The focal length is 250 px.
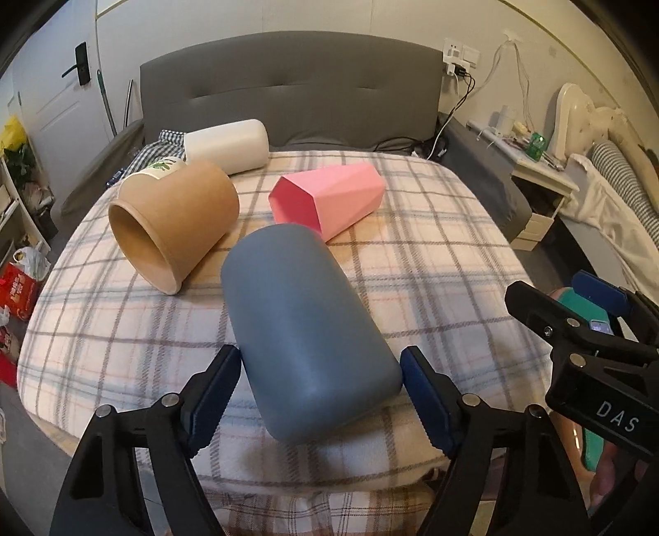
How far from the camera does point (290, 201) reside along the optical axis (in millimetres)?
212

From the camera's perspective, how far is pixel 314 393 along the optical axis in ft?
0.27

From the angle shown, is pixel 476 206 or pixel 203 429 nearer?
pixel 203 429

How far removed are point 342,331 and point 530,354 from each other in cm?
18.8

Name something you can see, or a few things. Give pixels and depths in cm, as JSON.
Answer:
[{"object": "plaid blanket", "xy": [432, 255], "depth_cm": 22.6}, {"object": "pink faceted cup", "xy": [330, 198], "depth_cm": 18.0}, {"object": "blue-grey cup", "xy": [307, 329], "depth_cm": 9.9}, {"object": "white cup", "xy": [226, 143], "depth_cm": 25.6}, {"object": "brown paper cup", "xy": [176, 223], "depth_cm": 14.4}]

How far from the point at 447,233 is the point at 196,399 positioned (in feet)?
0.86

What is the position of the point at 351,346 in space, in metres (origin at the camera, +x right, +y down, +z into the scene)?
(0.009, 0.031, 0.097)

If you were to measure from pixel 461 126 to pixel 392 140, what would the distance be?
0.925ft

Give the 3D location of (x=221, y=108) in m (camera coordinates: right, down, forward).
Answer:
(-0.374, -0.574, 0.715)

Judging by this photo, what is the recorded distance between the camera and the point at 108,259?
0.642 feet

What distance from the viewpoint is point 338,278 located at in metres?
0.12

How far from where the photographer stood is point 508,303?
0.11 meters

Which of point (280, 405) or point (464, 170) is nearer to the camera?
point (280, 405)

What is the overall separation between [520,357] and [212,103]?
1029 millimetres

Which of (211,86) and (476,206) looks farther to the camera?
(211,86)

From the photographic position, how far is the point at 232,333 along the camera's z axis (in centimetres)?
16.2

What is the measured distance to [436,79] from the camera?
663 mm

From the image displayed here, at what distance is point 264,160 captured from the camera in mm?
298
